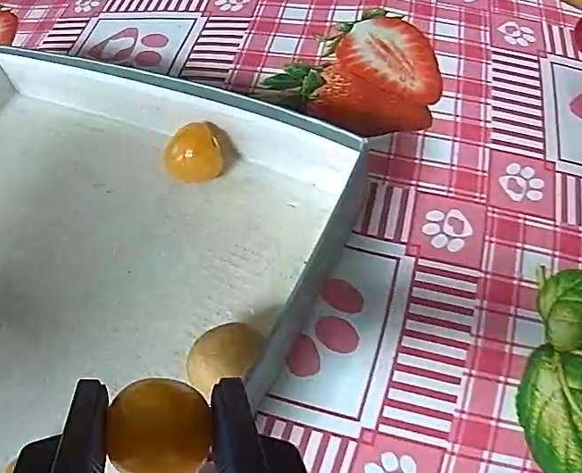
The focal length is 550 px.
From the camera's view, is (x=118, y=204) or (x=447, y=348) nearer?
(x=447, y=348)

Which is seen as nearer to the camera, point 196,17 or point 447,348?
point 447,348

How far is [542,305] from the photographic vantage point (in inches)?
7.43

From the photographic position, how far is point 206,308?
0.20m

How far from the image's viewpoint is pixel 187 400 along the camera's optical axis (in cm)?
11.0

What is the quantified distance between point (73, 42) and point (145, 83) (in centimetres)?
11.0

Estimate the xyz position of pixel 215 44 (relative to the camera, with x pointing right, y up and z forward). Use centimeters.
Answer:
(-3.6, 10.0, 27.3)

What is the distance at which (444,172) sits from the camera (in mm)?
220

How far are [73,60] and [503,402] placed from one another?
0.23 m

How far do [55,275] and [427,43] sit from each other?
0.21 meters

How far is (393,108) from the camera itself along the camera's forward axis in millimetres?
238

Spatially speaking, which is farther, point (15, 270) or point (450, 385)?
point (15, 270)

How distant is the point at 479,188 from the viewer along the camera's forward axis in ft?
0.70

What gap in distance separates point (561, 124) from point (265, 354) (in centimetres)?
17.1

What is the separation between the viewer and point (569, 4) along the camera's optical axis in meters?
0.26

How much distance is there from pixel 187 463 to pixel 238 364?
5.8 cm

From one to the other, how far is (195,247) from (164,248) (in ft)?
0.04

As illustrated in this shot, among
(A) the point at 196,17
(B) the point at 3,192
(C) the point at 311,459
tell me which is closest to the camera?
(C) the point at 311,459

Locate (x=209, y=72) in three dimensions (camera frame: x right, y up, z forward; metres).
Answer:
(-0.038, 0.081, 0.263)

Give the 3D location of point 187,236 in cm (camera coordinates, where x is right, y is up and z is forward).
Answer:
(-4.1, 0.0, 21.3)

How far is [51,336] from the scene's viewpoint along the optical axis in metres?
0.20

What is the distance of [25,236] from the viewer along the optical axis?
22.3 centimetres

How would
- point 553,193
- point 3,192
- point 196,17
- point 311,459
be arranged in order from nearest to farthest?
point 311,459
point 553,193
point 3,192
point 196,17
